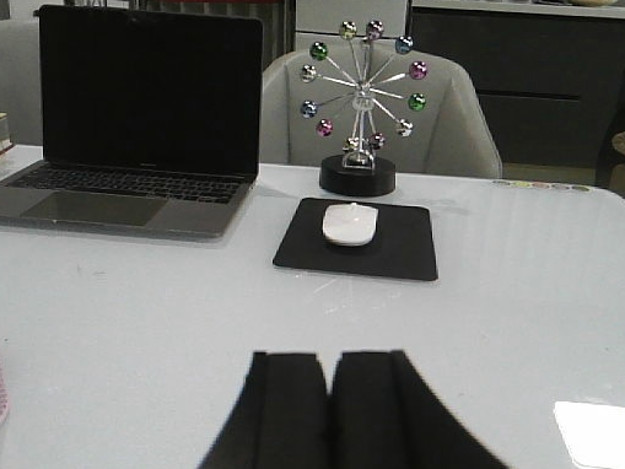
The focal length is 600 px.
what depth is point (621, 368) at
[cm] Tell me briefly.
45.8 centimetres, roughly.

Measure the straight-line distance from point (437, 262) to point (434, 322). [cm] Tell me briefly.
roughly 12.2 centimetres

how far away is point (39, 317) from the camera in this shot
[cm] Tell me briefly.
About 49.2 centimetres.

